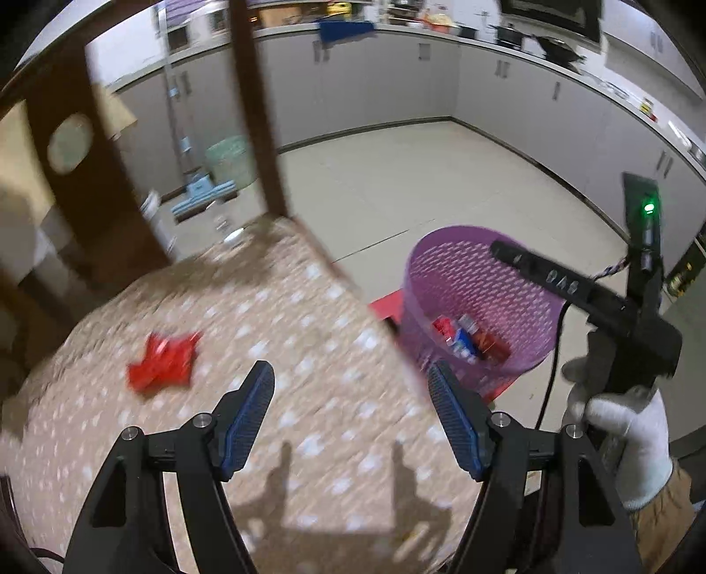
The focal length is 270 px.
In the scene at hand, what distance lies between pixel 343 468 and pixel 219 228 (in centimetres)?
103.4

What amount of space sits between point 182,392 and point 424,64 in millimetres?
2046

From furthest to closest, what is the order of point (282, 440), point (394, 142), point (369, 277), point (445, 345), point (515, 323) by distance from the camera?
point (394, 142) > point (369, 277) > point (515, 323) > point (445, 345) > point (282, 440)

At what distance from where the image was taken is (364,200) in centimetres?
105.5

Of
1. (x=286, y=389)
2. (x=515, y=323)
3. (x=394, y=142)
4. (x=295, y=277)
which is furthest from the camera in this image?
(x=394, y=142)

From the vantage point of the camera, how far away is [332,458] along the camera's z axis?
0.17 metres

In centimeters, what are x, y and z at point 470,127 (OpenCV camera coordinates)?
(91.3, -128.1, 166.3)

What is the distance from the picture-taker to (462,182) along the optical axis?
45.62 inches

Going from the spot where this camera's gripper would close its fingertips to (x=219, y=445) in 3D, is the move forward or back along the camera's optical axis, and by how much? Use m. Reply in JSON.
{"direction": "back", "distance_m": 0.070}

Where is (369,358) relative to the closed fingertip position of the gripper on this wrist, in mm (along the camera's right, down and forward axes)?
(15, 17, 83)

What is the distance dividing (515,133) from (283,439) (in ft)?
6.75

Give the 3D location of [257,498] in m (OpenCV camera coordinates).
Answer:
(-0.070, 0.150, 0.147)

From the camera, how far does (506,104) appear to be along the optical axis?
1.28 meters

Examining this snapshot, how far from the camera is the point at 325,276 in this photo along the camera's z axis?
0.26 meters

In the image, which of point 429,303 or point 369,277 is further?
point 369,277

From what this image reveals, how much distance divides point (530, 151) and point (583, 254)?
3.017ft

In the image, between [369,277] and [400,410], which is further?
[369,277]

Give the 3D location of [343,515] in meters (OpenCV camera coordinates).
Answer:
(-0.006, 0.152, 0.140)

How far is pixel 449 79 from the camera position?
4.743ft

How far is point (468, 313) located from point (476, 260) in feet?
0.35

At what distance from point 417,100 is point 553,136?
0.95m

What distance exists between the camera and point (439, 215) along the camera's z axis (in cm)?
99.5

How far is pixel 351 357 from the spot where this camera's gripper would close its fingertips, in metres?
0.09

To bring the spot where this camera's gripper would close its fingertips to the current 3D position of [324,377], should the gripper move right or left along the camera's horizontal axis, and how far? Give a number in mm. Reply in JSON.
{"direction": "left", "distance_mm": 22}

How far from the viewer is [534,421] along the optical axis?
0.52 metres

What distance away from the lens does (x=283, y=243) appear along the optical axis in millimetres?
285
